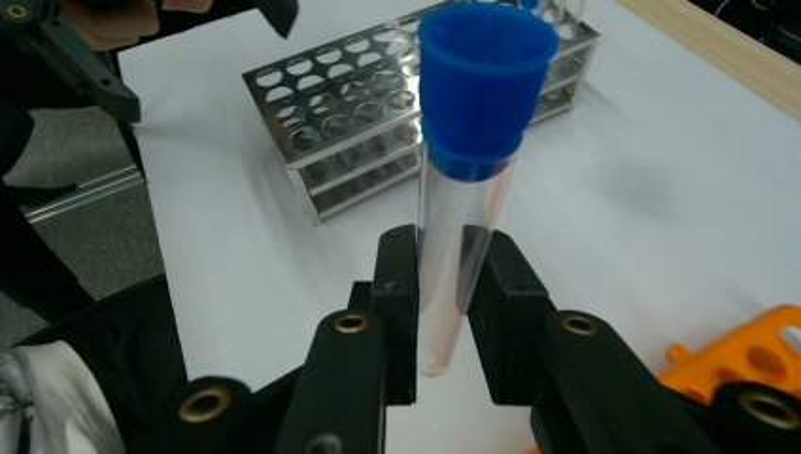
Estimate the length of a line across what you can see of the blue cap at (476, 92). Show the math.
Real size ≈ 1.2 cm
Edge pixels: (420, 92), (539, 92)
Apparent size = 539 - 420 = 119 px
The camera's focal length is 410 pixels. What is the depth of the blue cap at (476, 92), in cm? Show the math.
Distance = focal length · real size / apparent size = 410 · 1.2 / 119 = 4.1 cm
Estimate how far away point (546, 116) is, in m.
0.346
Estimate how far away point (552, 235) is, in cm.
29.5
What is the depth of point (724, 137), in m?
0.330
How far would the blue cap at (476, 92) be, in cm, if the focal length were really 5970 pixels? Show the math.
Distance = focal length · real size / apparent size = 5970 · 1.2 / 119 = 60.2 cm
